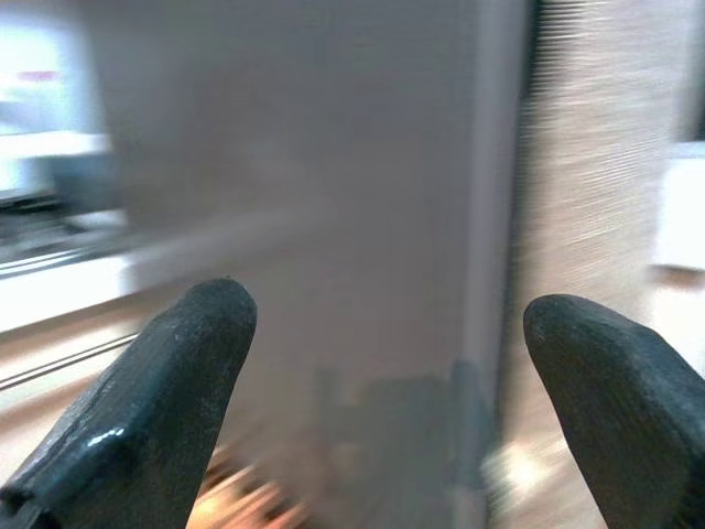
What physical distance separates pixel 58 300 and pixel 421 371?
407mm

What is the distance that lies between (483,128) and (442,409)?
0.150 meters

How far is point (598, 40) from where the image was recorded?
0.175 m

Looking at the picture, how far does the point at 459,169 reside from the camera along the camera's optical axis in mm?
193

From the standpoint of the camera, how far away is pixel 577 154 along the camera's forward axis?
18.6 centimetres

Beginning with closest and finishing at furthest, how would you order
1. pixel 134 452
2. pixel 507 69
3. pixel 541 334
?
pixel 134 452
pixel 541 334
pixel 507 69

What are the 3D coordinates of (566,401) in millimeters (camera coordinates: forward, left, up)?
(84, -40, -25)

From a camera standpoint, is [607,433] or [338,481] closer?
[607,433]

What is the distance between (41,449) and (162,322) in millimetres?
25

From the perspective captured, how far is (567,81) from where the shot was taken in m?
0.171

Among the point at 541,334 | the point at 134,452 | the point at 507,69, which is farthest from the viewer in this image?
the point at 507,69

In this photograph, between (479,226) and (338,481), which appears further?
(338,481)

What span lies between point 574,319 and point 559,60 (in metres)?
0.126

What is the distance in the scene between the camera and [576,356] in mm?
80

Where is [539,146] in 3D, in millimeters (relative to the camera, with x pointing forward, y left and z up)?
(177, -73, 49)

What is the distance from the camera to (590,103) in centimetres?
18.3

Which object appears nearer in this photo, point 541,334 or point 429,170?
point 541,334

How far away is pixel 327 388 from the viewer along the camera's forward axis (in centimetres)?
31.3

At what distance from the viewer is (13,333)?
0.440 metres

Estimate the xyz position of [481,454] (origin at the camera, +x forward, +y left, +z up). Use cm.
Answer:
(23.7, -6.7, -9.9)

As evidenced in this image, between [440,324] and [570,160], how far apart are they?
0.097m

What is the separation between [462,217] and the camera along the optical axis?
199 mm

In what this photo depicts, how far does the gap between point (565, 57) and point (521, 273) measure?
8.8 cm
